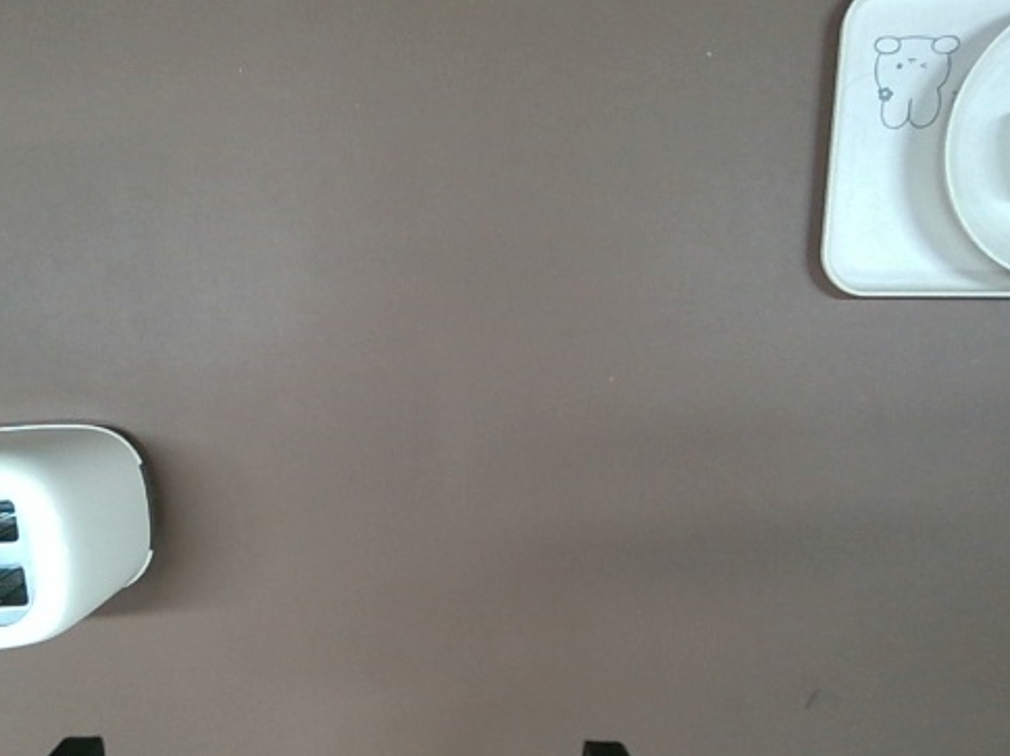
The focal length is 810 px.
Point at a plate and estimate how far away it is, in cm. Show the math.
Pixel: (1004, 219)
Edge pixels: (999, 34), (999, 263)
Span in the image = 263 - 34 = 229 px
Actual span ≈ 15.6 cm
Depth = focal length × actual span / span in the image = 810 × 15.6 / 229 = 55.2 cm
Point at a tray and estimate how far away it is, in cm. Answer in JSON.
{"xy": [894, 236], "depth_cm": 59.9}
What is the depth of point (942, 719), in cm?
66.8
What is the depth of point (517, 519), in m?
0.65
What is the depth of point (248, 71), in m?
0.60
